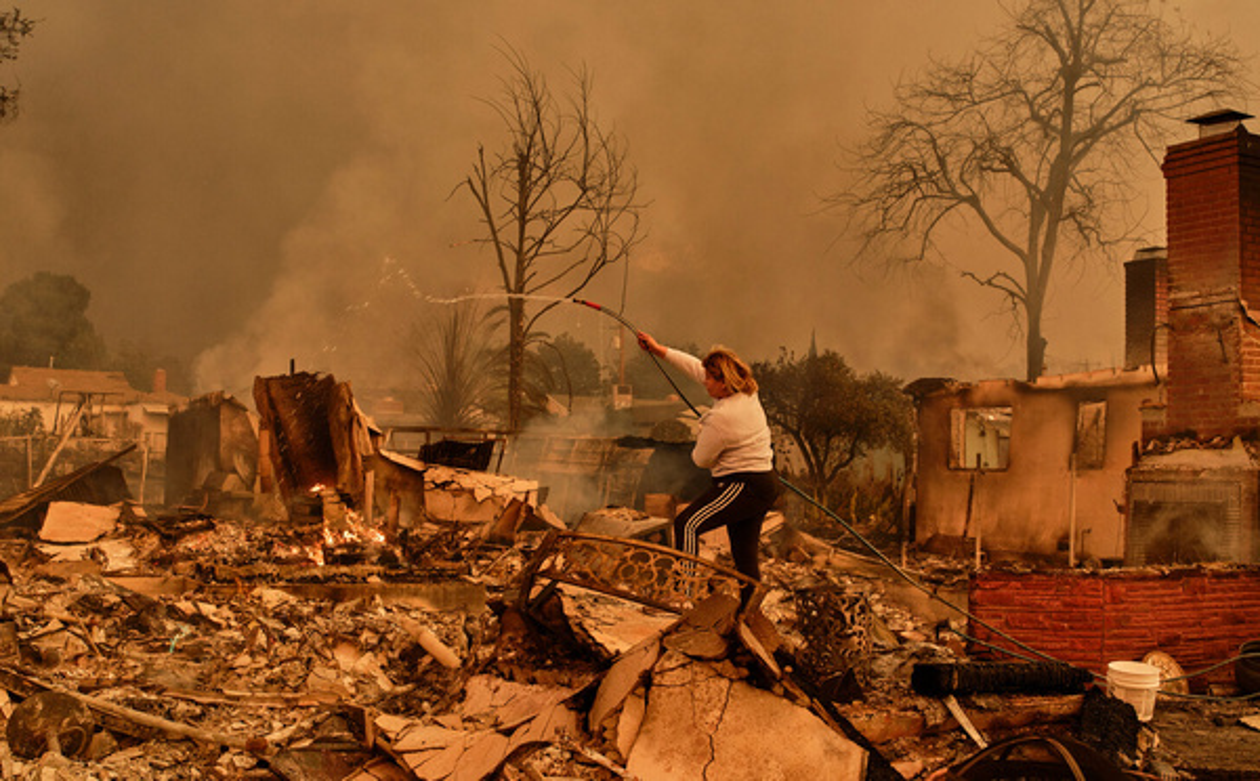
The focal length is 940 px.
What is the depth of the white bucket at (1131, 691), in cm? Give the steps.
Endpoints: (1140, 661), (1140, 721)
Physical size ≈ 33.4 cm
Apparent size = 721 − 661 = 60 px
Depth = focal length × physical size / apparent size = 940 × 33.4 / 60 = 523.3 cm
